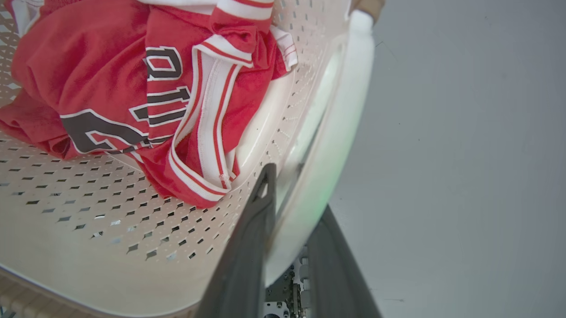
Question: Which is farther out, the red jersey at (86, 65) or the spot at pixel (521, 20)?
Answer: the spot at pixel (521, 20)

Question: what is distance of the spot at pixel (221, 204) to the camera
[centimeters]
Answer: 22.9 cm

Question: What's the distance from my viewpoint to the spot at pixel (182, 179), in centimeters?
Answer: 21.2 cm

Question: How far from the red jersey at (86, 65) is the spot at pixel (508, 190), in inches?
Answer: 24.7 in

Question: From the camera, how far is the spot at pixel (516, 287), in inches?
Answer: 15.7 in

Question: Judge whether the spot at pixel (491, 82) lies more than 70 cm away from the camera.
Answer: no

